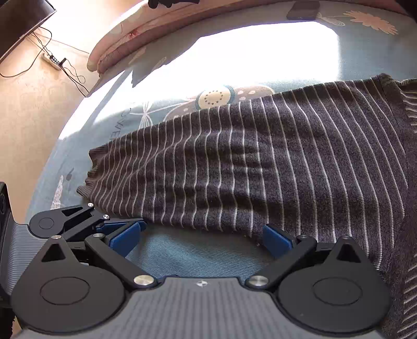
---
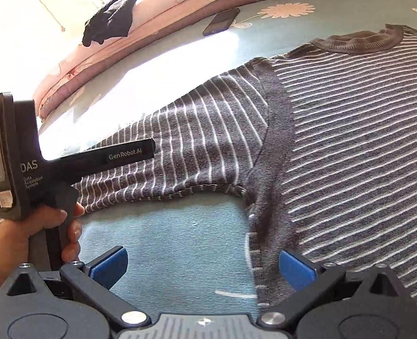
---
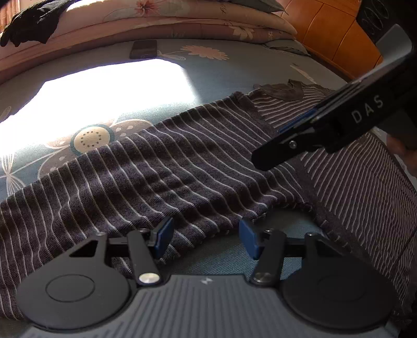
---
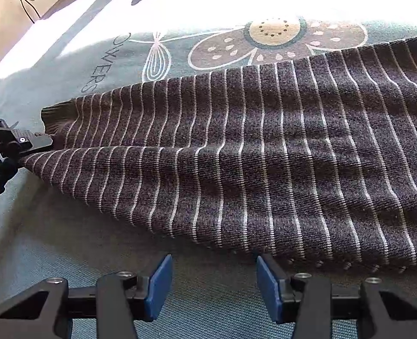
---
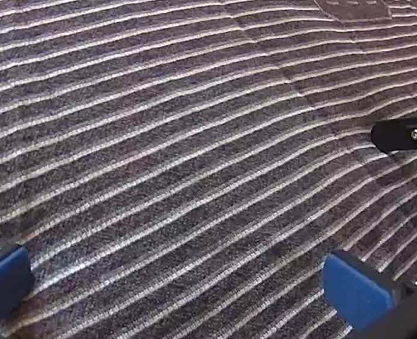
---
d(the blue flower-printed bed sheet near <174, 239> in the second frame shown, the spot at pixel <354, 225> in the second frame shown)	6.7 inches
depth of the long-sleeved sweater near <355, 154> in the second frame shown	7.9 inches
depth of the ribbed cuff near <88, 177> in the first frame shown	13.4 inches
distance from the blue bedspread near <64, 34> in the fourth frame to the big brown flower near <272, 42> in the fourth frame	17.7 inches
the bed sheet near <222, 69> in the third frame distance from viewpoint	17.3 inches
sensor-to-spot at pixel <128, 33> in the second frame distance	27.6 inches
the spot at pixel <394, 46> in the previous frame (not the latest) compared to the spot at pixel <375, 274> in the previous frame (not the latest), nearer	the spot at pixel <375, 274> in the previous frame (not the latest)
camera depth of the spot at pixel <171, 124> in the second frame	13.4 inches
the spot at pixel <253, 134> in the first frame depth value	8.2 inches
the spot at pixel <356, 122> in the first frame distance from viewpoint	6.0 inches
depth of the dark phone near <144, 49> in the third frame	18.2 inches
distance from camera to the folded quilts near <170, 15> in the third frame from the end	20.0 inches
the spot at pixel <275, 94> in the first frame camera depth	8.5 inches
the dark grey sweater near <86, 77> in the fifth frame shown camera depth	7.5 inches
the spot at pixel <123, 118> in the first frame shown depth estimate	14.7 inches
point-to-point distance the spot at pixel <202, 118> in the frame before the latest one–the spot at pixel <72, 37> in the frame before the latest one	15.5 inches
